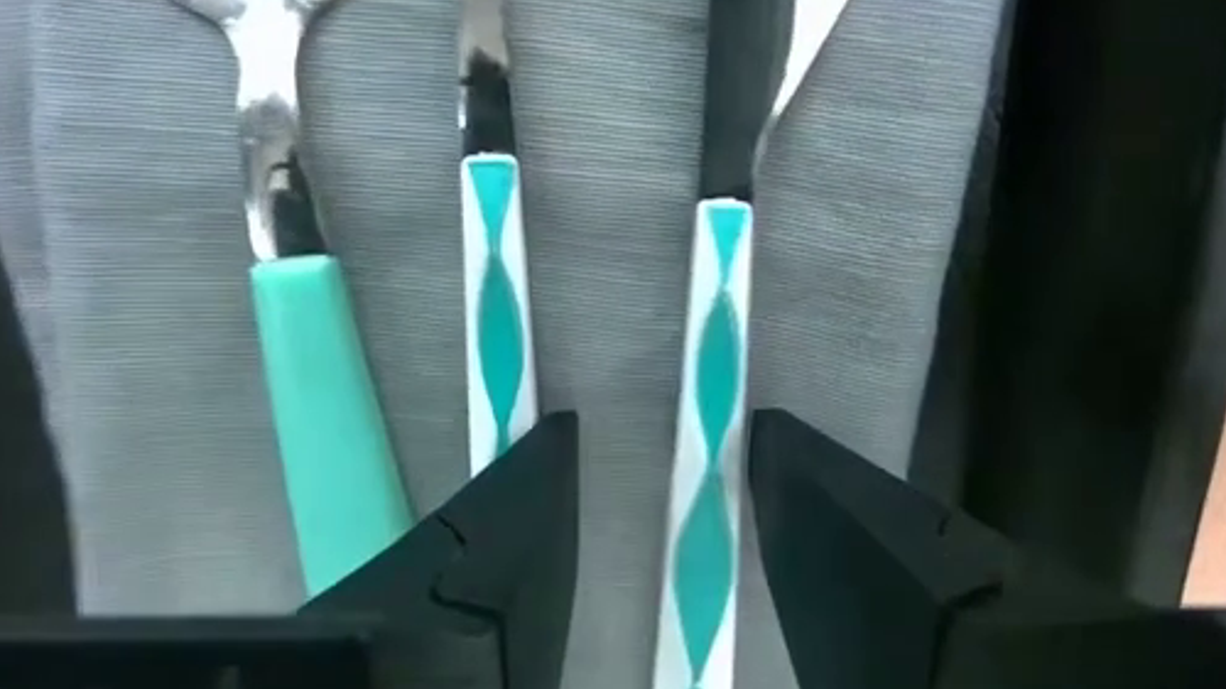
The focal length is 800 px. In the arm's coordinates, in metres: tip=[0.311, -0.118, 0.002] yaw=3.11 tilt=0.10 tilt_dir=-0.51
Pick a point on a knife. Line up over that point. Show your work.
Knife: at (714, 371)
Going straight down, the gripper lands at: (681, 457)
Offset right in the picture ≈ 0.005 m
Offset up in the picture ≈ 0.013 m
Picture right, in the arm's axes = (cos(yaw), sin(yaw)) = (cos(3.11), sin(3.11)) = (-1.000, 0.032)
Picture up, in the arm's axes = (-sin(yaw), cos(yaw)) = (-0.032, -1.000)
Move = offset right · picture right + offset up · picture up = 0.005 · (-1.000, 0.032) + 0.013 · (-0.032, -1.000) = (-0.005, -0.013) m
New position = tip + move = (0.311, -0.118) + (-0.005, -0.013) = (0.306, -0.131) m
Length of the move = √((-0.005)² + (-0.013)²) = 0.014 m
Lined up to begin with (within 0.02 m)? 0.014 < 0.02, so yes
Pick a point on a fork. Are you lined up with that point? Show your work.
Fork: at (489, 270)
Going straight down, the gripper lands at: (681, 457)
Offset right in the picture ≈ -0.025 m
Offset up in the picture ≈ 0.026 m
Picture right, in the arm's axes = (cos(yaw), sin(yaw)) = (cos(3.11), sin(3.11)) = (-1.000, 0.032)
Picture up, in the arm's axes = (-sin(yaw), cos(yaw)) = (-0.032, -1.000)
Move = offset right · picture right + offset up · picture up = -0.025 · (-1.000, 0.032) + 0.026 · (-0.032, -1.000) = (0.024, -0.027) m
New position = tip + move = (0.311, -0.118) + (0.024, -0.027) = (0.335, -0.145) m
Length of the move = √(0.024² + (-0.027)²) = 0.036 m
Lined up (within 0.02 m)? 0.036 ≥ 0.02, so no
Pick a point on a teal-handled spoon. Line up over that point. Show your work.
Teal-handled spoon: at (305, 393)
Going straight down, the gripper lands at: (681, 457)
Offset right in the picture ≈ -0.049 m
Offset up in the picture ≈ 0.010 m
Picture right, in the arm's axes = (cos(yaw), sin(yaw)) = (cos(3.11), sin(3.11)) = (-1.000, 0.032)
Picture up, in the arm's axes = (-sin(yaw), cos(yaw)) = (-0.032, -1.000)
Move = offset right · picture right + offset up · picture up = -0.049 · (-1.000, 0.032) + 0.010 · (-0.032, -1.000) = (0.049, -0.012) m
New position = tip + move = (0.311, -0.118) + (0.049, -0.012) = (0.360, -0.130) m
Length of the move = √(0.049² + (-0.012)²) = 0.050 m
Lined up to begin with (within 0.02 m)? 0.050 ≥ 0.02, so no
